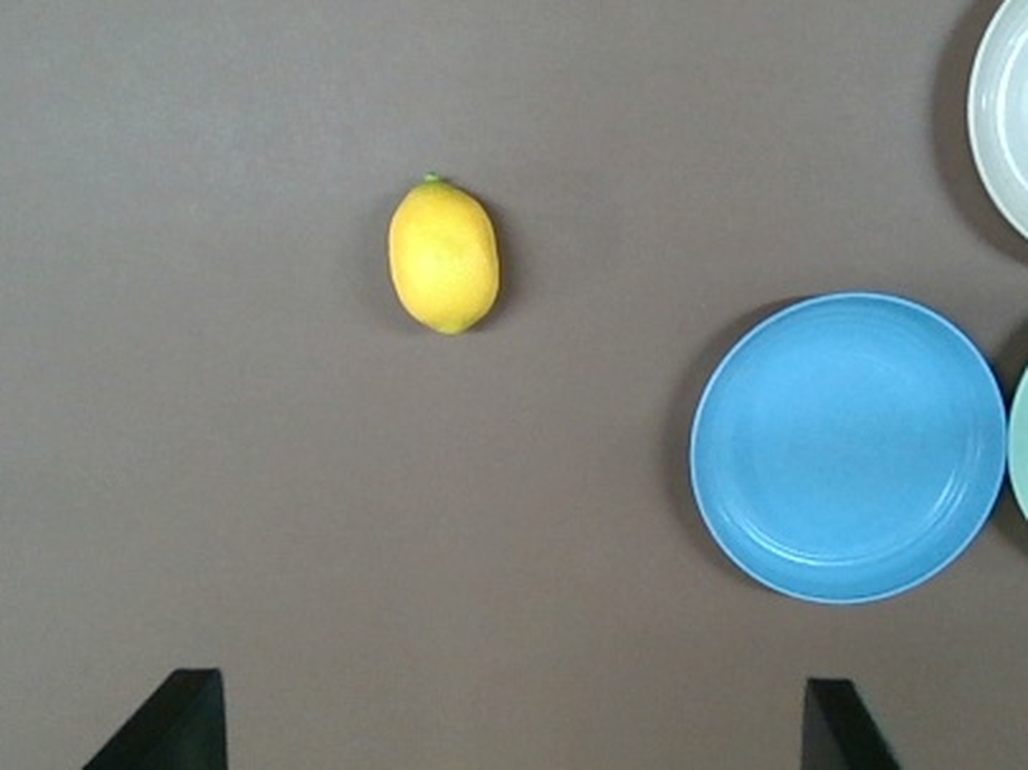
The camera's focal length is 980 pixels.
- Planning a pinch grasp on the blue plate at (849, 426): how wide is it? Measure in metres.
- 0.196 m.
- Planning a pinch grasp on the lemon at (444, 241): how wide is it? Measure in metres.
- 0.061 m.
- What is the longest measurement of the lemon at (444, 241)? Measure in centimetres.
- 8.7 cm.
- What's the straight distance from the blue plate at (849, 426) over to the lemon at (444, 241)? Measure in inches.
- 11.0 in.
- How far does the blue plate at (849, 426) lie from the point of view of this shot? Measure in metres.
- 0.624 m.
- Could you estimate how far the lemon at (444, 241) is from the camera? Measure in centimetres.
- 54.7 cm.
